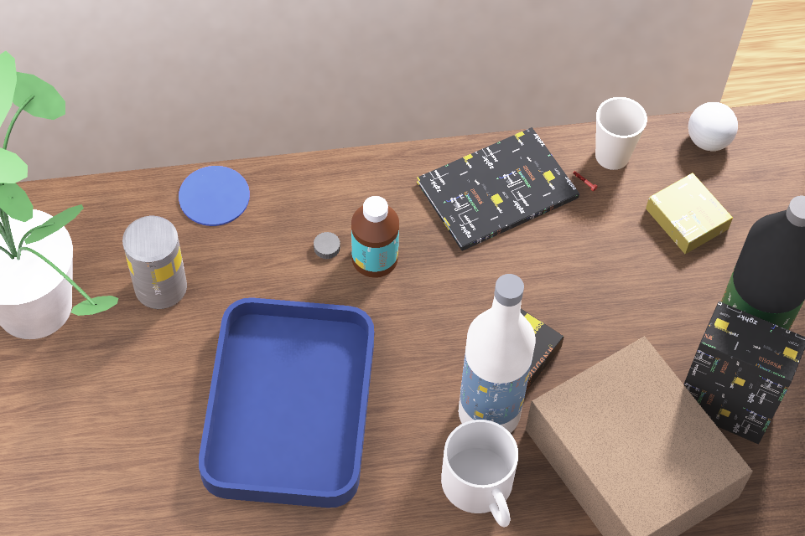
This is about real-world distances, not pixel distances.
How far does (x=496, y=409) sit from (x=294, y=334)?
0.952 ft

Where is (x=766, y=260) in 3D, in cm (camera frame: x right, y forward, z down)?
(40.3, 170.9, -0.8)

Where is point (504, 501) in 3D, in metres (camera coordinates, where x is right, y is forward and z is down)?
(0.115, 1.743, 0.264)

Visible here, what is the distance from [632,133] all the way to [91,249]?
2.378 ft

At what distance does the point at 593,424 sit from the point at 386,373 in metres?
0.273

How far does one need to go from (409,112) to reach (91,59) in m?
0.542

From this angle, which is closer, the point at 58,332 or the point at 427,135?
the point at 58,332

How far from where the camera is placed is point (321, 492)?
5.840 feet

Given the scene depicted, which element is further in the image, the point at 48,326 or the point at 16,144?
the point at 16,144

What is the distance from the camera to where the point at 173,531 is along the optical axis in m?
1.786

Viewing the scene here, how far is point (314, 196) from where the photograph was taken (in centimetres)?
203.1

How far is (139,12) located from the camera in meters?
2.279

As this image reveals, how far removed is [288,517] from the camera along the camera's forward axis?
179.8 centimetres

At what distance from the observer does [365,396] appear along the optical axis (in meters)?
1.844

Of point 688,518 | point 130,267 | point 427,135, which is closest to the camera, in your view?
point 688,518

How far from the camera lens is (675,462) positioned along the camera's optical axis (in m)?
1.758

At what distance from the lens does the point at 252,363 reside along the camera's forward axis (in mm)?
1898
